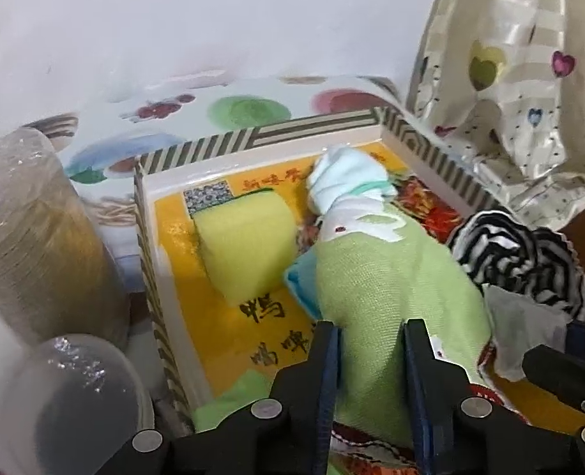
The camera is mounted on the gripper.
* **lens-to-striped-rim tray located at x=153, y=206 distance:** 12 in
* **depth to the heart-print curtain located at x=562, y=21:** 18 in
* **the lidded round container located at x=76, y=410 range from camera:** 5 in
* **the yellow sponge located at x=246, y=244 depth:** 8 in
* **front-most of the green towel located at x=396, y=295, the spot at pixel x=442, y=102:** the green towel located at x=396, y=295
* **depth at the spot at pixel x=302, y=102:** 17 in
